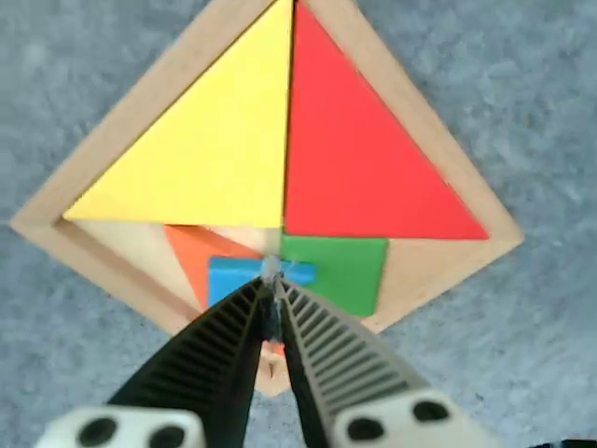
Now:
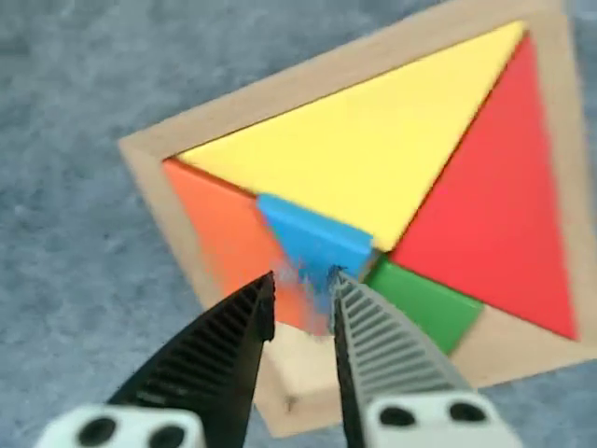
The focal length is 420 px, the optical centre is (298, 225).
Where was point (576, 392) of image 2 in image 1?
[520, 275]
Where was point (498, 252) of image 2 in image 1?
[376, 192]
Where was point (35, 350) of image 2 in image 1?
[51, 392]
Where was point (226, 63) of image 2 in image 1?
[62, 120]
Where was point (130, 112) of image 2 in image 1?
[10, 191]
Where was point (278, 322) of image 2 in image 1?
hidden
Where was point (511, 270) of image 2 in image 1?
[395, 203]
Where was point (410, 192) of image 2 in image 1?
[271, 172]
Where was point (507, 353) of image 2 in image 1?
[430, 268]
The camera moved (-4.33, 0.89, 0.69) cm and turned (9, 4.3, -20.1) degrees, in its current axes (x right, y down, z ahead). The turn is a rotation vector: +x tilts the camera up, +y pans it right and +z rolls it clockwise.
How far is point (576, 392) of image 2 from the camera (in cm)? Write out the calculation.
In image 1: (520, 275)
Lens distortion: small
With the camera's turn undone = (520, 275) rotated by (-9, -4.3, 20.1) degrees = (449, 409)
Disparity in x = 449 − 576 = -127 px
Pixels from centre = 449 − 298 = 151 px
Depth = (focal length × move right − pixels from centre × move ahead) / disparity = (420 × (-4.33) − 151 × 0.69) / (-127) = (-1818.6 − 104.19) / (-127) = -1922.79 / (-127) = 15.1 cm
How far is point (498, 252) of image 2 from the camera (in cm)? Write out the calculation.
In image 1: (376, 192)
Lens distortion: small
With the camera's turn undone = (376, 192) rotated by (-9, -4.3, 20.1) degrees = (340, 280)
Disparity in x = 340 − 498 = -158 px
Pixels from centre = 340 − 298 = 42 px
Depth = (focal length × move right − pixels from centre × move ahead) / disparity = (420 × (-4.33) − 42 × 0.69) / (-158) = (-1818.6 − 28.98) / (-158) = -1847.58 / (-158) = 11.7 cm
